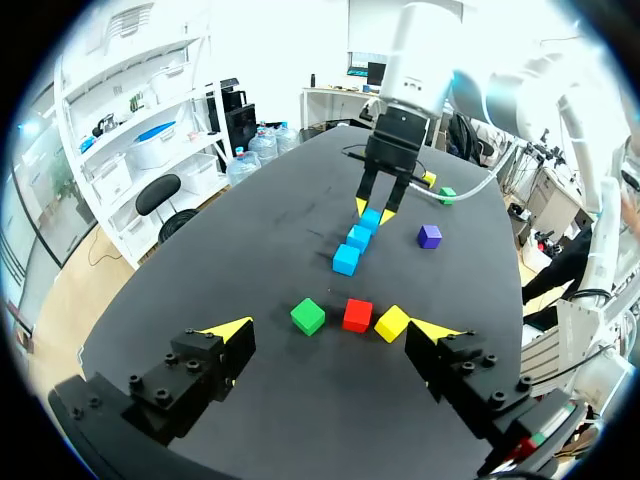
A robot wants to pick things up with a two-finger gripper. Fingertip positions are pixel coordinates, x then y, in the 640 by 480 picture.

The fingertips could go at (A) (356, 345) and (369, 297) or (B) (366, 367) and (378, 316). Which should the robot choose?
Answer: A

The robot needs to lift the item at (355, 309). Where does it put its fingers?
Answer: [[351, 344], [363, 296]]

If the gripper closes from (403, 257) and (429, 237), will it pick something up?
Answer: No

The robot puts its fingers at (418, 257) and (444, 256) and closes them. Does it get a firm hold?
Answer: No

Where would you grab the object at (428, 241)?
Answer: [[410, 231], [444, 243]]

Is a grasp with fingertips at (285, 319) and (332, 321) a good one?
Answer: Yes

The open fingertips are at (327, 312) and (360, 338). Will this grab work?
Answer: No

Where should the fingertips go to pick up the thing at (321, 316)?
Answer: [[292, 335], [324, 305]]

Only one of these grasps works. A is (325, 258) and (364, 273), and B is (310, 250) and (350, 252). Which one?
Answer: A

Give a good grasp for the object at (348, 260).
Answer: [[329, 258], [362, 269]]

